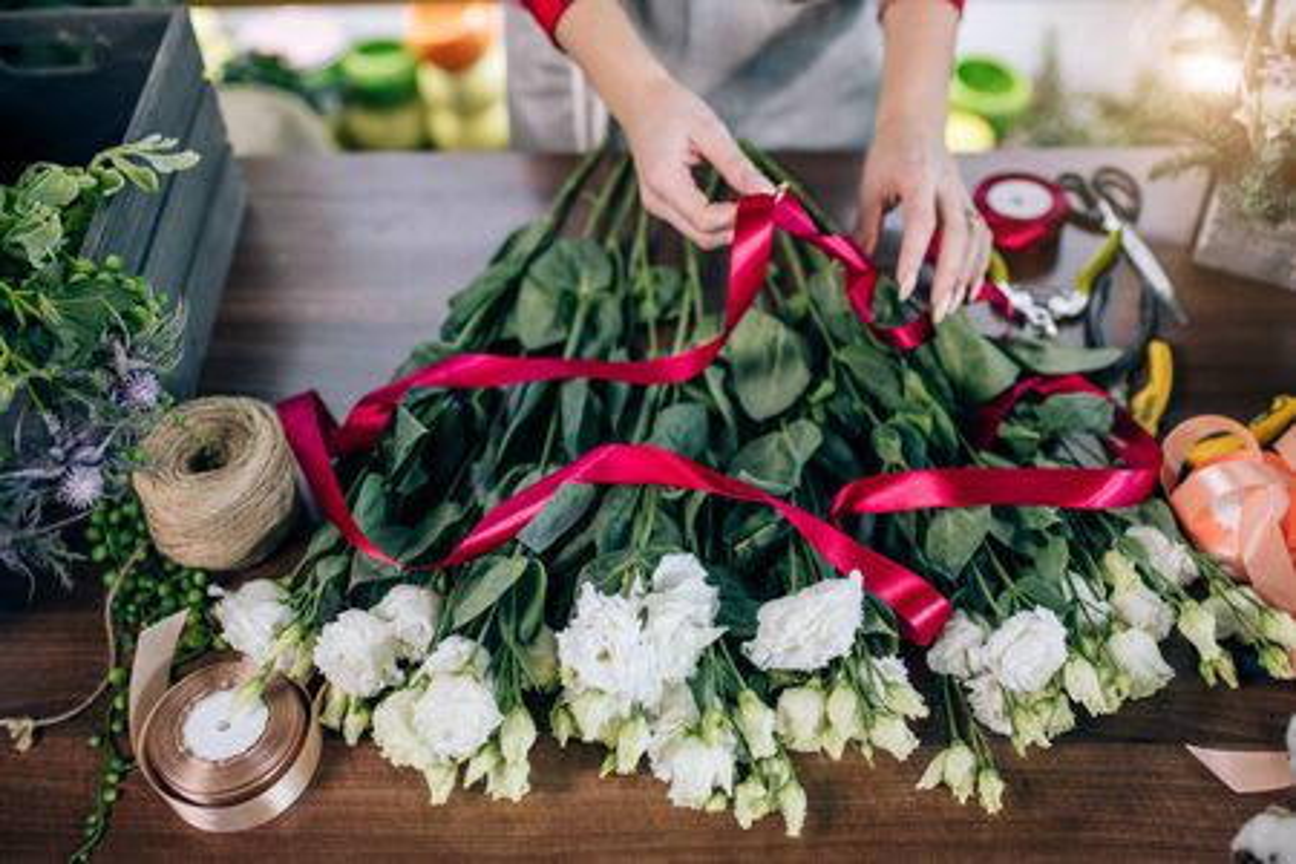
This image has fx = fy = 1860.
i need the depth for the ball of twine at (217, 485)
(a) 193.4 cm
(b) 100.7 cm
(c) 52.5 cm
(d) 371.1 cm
(b)
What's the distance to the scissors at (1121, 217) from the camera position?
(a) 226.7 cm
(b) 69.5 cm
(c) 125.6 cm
(c)
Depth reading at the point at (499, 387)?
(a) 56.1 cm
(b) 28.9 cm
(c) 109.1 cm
(c)
